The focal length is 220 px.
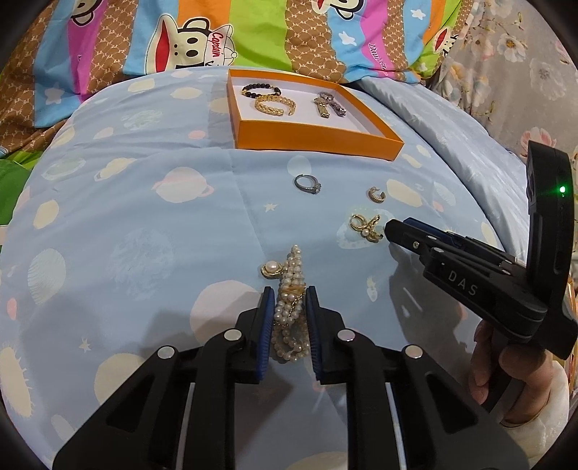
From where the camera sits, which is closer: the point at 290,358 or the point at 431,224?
the point at 290,358

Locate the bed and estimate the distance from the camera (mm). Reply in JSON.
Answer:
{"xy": [152, 217], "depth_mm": 139}

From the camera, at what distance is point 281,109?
0.904ft

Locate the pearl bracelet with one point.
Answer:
(289, 311)

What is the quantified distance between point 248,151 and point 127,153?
126 millimetres

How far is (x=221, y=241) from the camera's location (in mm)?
143

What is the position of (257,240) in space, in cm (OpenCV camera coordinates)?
(-2.1, 0.4, 15.0)

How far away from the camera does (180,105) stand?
234mm

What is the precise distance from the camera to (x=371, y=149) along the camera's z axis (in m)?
0.24

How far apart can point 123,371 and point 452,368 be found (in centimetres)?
23.8

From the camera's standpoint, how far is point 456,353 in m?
0.13

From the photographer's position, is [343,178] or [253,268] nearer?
[253,268]

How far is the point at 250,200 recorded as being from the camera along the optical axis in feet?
0.55

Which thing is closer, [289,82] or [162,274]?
[162,274]

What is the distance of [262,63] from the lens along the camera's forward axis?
0.41 metres

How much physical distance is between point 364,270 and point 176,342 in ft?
0.44

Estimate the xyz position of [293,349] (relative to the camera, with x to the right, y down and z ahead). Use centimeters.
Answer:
(0.3, 6.3, 11.2)

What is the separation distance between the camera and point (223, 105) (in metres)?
0.25

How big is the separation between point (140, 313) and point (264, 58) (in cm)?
55.5
